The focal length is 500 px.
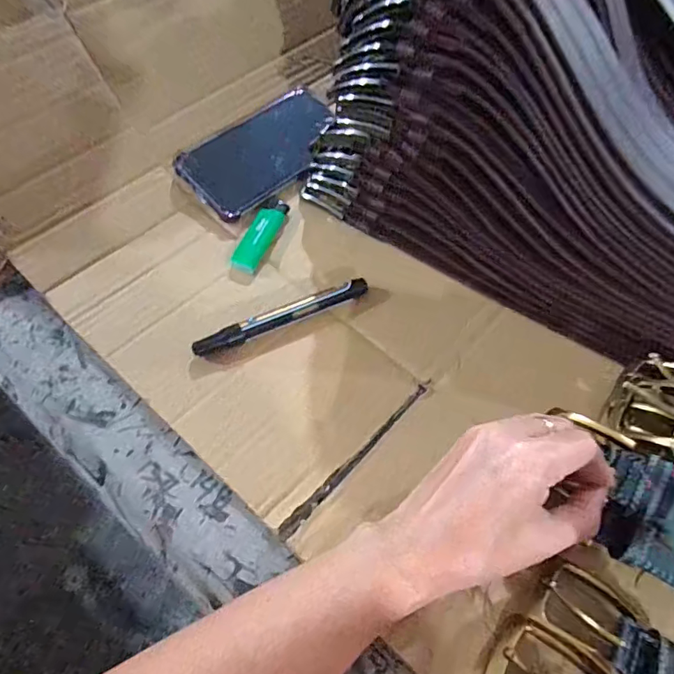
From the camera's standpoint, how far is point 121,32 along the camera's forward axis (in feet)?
1.359

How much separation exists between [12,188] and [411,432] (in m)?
0.350

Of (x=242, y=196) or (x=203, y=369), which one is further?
(x=242, y=196)

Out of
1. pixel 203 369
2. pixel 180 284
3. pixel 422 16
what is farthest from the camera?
pixel 180 284

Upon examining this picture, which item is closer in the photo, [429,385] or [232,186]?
[429,385]

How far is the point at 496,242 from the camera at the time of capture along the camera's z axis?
39.2 cm

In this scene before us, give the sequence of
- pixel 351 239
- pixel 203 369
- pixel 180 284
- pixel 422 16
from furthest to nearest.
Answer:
pixel 351 239
pixel 180 284
pixel 203 369
pixel 422 16

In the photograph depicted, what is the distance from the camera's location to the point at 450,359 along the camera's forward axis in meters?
0.383

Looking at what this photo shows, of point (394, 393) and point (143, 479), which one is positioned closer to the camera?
point (143, 479)

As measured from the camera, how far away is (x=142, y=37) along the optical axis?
42.4cm

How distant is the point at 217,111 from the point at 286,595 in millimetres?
426

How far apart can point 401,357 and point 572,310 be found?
5.49 inches

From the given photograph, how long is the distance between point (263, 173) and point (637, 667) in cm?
44.6

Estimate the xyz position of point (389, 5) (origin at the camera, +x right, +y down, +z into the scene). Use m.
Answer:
(0.034, -0.214, 0.321)

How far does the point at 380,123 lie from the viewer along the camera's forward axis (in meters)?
0.374

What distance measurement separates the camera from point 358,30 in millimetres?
336

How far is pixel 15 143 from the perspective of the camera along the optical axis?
0.371m

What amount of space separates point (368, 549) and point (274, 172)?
1.141 feet

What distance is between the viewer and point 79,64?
39.9 cm

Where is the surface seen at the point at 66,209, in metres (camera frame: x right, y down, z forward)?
(-0.221, -0.105, 0.405)

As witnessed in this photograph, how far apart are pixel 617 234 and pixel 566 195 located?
4.7 cm

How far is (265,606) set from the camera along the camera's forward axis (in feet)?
0.822

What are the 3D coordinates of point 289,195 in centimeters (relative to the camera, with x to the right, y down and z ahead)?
(-4.4, -13.0, 45.7)
